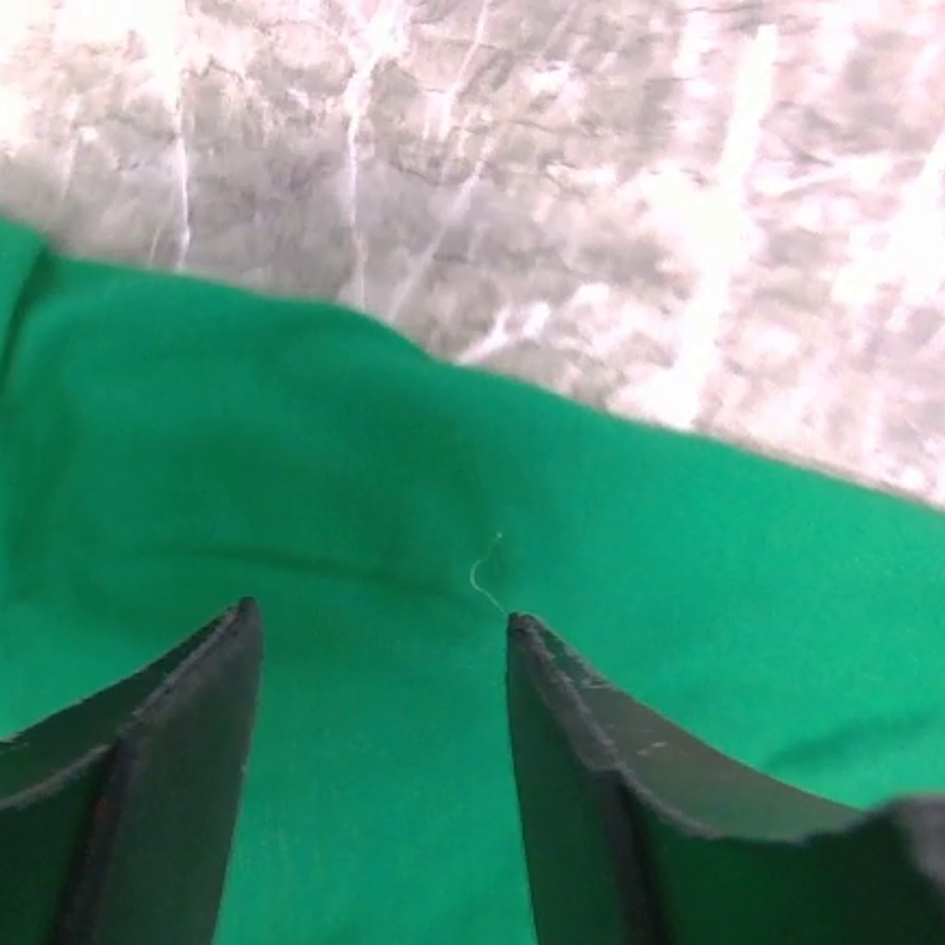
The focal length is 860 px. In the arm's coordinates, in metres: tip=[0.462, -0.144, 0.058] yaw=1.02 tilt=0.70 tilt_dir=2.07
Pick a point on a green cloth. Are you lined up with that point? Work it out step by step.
Green cloth: at (38, 456)
Where the gripper would land if it went straight down: (320, 562)
Error right in the picture ≈ -0.053 m
Error up in the picture ≈ 0.027 m
Picture right, in the arm's axes = (cos(yaw), sin(yaw)) = (cos(1.02), sin(1.02)) = (0.523, 0.852)
Picture up, in the arm's axes = (-sin(yaw), cos(yaw)) = (-0.852, 0.523)
Move = error right × picture right + error up × picture up = -0.053 × (0.523, 0.852) + 0.027 × (-0.852, 0.523) = (-0.051, -0.031) m
Goal = tip + move = (0.462, -0.144) + (-0.051, -0.031) = (0.411, -0.175) m
Length of the move = √((-0.051)² + (-0.031)²) = 0.060 m
Lined up (within 0.02 m)? 0.060 ≥ 0.02, so no
